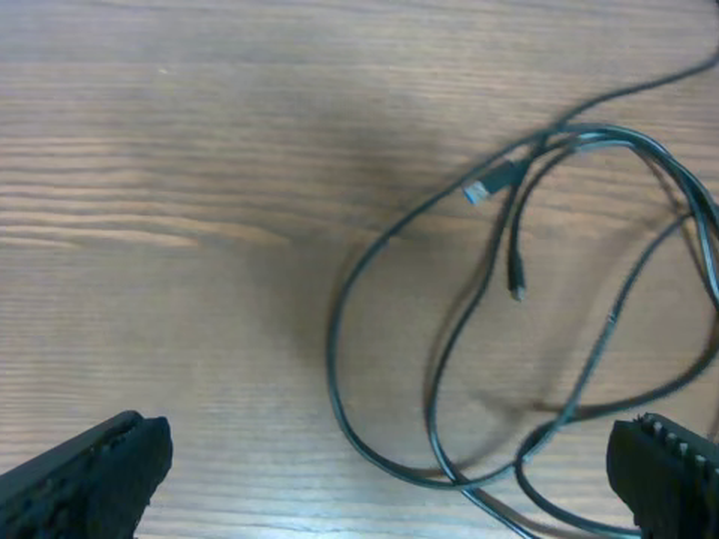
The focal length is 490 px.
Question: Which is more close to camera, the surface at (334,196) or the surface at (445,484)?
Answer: the surface at (445,484)

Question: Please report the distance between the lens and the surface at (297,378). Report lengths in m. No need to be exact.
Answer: 0.29 m

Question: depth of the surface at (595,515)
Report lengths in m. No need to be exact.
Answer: 0.27 m

